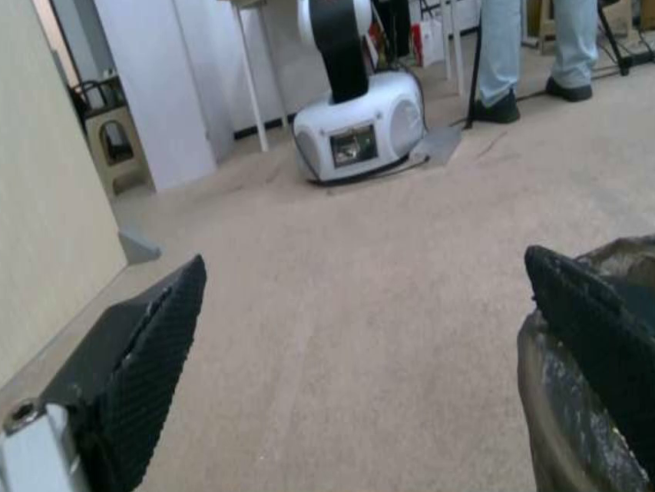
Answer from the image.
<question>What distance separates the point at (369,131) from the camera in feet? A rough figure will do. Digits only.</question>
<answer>5</answer>
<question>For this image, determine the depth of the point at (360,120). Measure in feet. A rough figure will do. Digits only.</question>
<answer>5</answer>
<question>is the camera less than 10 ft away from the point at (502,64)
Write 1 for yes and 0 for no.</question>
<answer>1</answer>
